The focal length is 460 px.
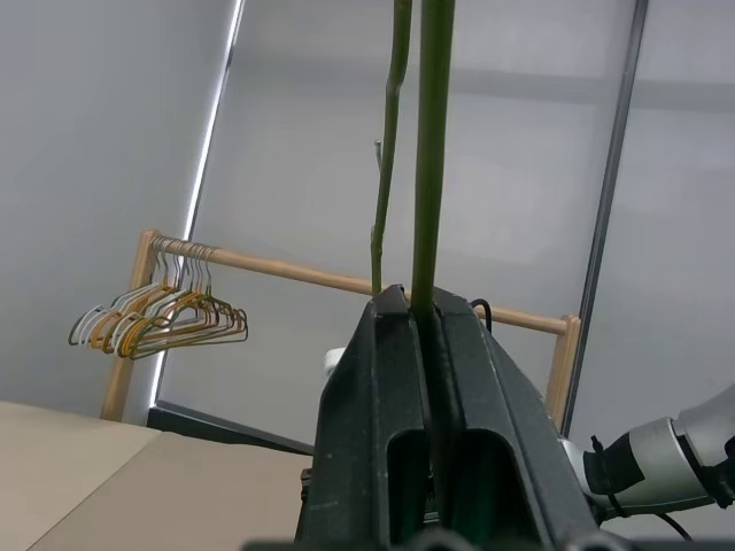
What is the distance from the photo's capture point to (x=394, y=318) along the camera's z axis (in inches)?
2.95

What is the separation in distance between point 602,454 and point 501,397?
1.313ft

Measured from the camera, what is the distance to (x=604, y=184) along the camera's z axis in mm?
1350

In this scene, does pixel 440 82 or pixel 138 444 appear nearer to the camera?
pixel 440 82

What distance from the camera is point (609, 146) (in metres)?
1.361

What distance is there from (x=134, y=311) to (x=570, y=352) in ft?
2.349

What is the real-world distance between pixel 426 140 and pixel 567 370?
2.574 ft

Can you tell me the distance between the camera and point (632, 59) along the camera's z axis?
1.351 meters

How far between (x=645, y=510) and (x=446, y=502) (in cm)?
39.2

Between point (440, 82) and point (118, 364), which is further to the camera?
point (118, 364)

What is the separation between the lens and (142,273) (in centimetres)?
78.2

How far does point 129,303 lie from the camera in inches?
28.82

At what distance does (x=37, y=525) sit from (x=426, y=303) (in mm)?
551

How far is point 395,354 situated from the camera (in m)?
0.069

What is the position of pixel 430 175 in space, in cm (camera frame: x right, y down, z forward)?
(1.0, -1.6, 6.9)

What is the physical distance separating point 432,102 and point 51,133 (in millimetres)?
1006

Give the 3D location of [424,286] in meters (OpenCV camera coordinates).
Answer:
(0.010, 0.002, 0.079)

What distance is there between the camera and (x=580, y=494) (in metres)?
0.058

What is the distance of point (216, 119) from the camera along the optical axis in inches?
62.50

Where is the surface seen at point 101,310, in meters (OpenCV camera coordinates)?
(-0.408, 0.054, 0.695)
